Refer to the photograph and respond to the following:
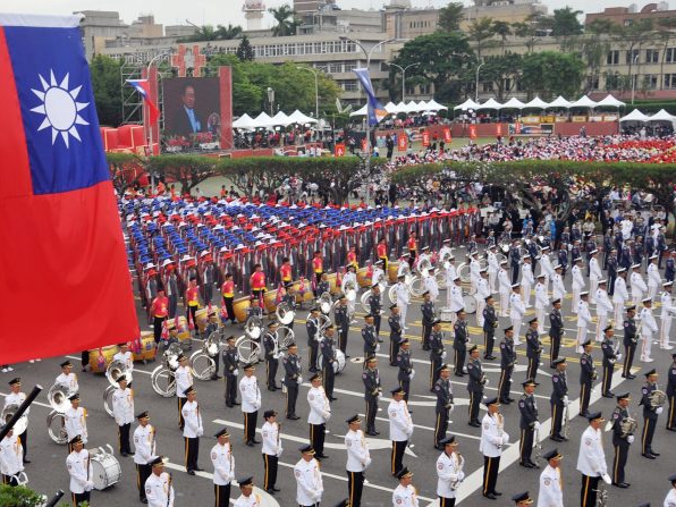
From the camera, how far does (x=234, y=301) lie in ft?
73.7

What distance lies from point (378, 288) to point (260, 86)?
59303 mm

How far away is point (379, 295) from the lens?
21.1m

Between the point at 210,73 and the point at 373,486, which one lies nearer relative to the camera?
the point at 373,486

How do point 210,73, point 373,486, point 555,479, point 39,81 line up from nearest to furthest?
point 39,81 < point 555,479 < point 373,486 < point 210,73

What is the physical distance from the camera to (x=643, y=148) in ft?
168

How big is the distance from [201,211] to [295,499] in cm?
2061

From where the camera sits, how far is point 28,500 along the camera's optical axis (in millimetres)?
8332

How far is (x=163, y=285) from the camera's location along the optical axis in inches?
875

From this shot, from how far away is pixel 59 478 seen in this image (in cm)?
1332

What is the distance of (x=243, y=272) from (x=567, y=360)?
9254 millimetres

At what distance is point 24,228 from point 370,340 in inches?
471

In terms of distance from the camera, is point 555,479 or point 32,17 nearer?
point 32,17

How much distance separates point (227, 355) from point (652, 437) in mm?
7017

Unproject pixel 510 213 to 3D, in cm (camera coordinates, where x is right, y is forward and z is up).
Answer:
(620, 3382, 142)

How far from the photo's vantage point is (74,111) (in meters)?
6.66

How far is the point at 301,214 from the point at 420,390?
14812mm

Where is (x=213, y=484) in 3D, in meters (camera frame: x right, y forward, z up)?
(-1.74, 13.06, -3.24)

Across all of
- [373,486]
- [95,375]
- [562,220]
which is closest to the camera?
[373,486]

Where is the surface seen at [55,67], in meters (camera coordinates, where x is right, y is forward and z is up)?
(-2.01, 6.57, 1.32)

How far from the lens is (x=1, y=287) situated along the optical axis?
21.2 feet

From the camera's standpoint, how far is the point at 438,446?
47.2 ft

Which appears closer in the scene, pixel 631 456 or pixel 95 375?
pixel 631 456
